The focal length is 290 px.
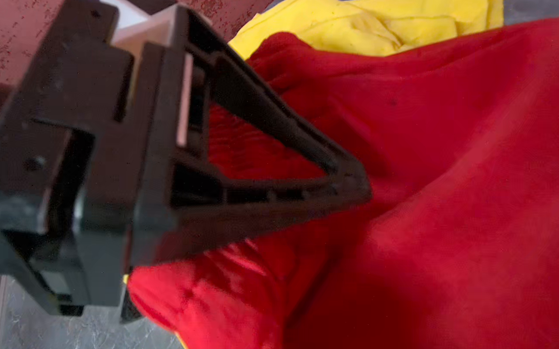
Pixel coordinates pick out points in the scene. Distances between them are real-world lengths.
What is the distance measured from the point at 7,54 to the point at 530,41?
484mm

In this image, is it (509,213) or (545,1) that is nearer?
(509,213)

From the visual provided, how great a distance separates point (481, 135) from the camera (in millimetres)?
138

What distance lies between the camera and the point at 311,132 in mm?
103

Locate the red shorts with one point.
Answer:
(469, 182)

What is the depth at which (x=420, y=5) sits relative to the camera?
0.273 m

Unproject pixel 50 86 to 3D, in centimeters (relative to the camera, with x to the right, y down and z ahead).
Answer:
(-4.8, -1.7, 5.3)

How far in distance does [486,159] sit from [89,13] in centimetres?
14.5

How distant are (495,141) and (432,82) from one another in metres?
0.032

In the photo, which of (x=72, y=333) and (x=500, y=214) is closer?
(x=500, y=214)

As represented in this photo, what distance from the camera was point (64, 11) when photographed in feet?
0.216

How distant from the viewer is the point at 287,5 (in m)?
0.271

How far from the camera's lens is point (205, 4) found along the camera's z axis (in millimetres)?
424

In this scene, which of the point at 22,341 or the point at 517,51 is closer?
the point at 517,51

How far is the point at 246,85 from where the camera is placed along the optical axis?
8.8 cm

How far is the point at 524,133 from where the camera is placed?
129mm

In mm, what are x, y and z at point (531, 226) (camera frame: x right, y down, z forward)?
(83, 16, 118)

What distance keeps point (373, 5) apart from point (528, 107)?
0.215 m
